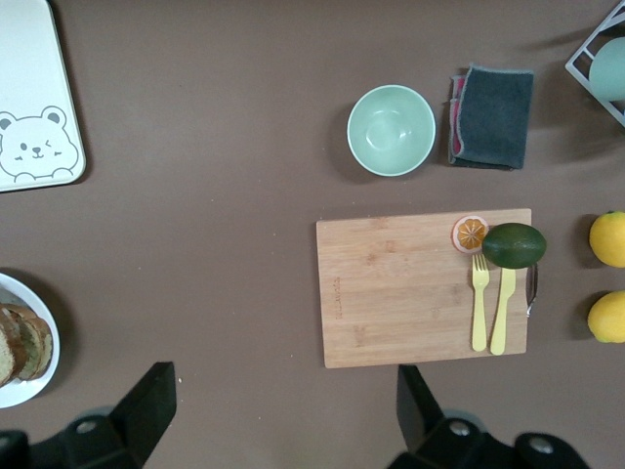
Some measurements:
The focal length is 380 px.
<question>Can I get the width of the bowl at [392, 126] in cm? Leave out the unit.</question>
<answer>11.8</answer>
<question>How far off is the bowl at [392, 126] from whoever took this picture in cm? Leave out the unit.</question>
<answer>54.1</answer>
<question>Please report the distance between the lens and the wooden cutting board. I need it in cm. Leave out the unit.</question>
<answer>58.4</answer>
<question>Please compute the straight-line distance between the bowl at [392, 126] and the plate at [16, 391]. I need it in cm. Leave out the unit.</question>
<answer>70.3</answer>
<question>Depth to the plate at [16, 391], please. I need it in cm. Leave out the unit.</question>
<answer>58.5</answer>
